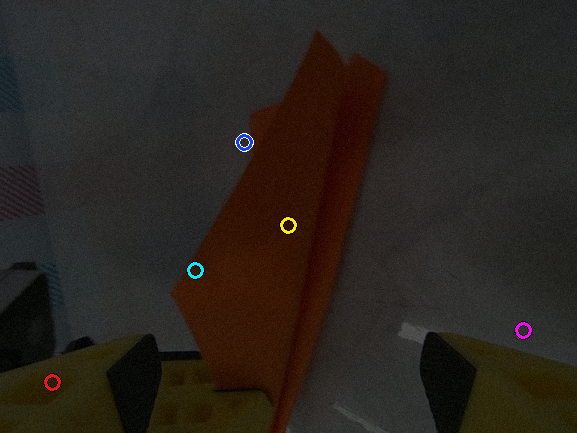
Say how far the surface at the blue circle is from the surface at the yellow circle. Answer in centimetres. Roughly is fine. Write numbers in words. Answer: Seven centimetres
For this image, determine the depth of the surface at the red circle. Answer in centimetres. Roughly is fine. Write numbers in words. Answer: Seven centimetres
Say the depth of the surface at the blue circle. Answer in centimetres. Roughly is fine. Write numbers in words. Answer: Eighteen centimetres
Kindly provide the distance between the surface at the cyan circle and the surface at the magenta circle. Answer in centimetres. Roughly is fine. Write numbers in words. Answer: Eleven centimetres
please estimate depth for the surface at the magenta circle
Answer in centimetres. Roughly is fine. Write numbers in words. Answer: Eleven centimetres
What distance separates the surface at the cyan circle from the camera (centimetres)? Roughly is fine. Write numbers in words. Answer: Thirteen centimetres
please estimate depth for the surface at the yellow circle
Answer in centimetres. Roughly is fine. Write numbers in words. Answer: Thirteen centimetres
